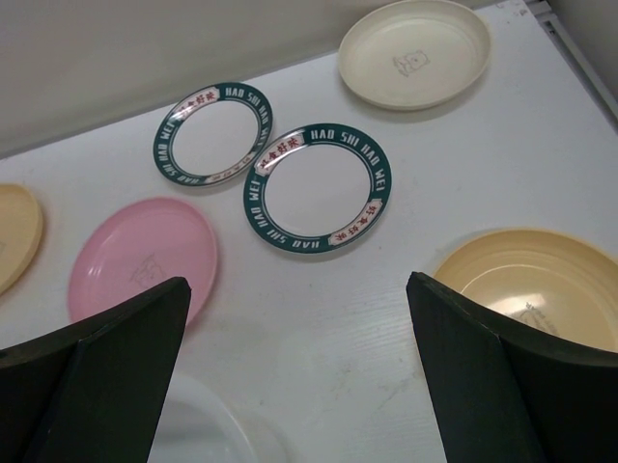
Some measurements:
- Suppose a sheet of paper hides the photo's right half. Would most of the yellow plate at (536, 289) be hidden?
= yes
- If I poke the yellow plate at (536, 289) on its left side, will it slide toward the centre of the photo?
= no
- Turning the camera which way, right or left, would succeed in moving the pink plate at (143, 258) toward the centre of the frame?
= left
